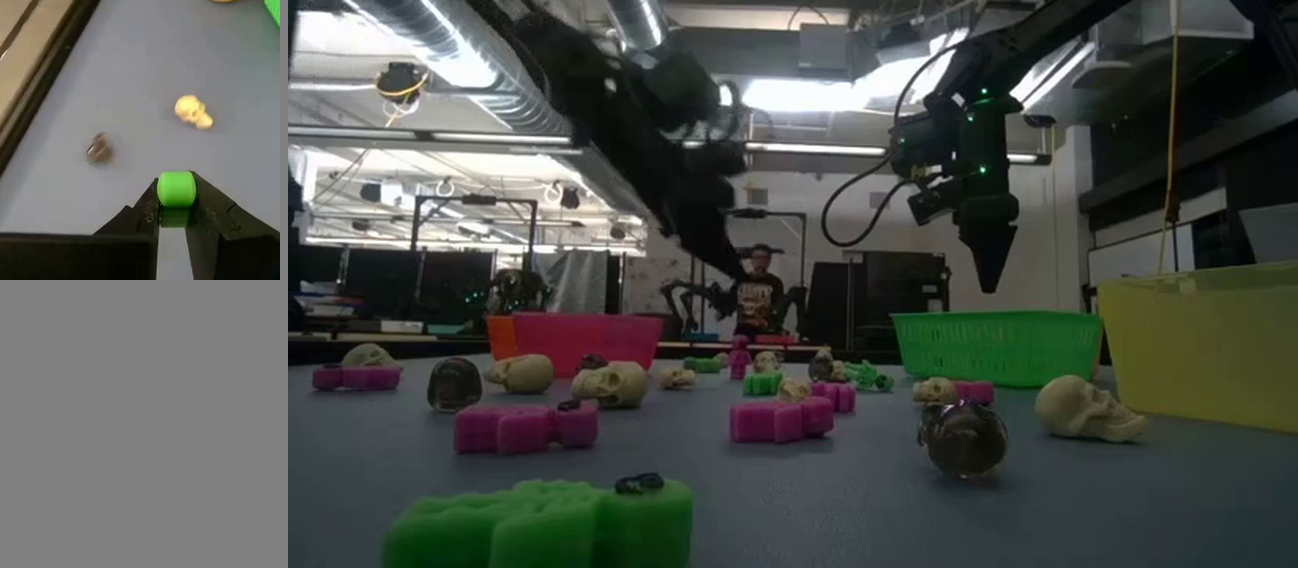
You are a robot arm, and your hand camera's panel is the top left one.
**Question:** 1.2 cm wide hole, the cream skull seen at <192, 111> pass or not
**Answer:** nope

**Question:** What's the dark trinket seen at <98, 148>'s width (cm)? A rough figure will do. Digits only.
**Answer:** 2

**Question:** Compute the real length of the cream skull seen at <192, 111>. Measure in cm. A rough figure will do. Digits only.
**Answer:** 4

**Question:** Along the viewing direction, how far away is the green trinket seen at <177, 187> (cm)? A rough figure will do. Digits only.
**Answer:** 9

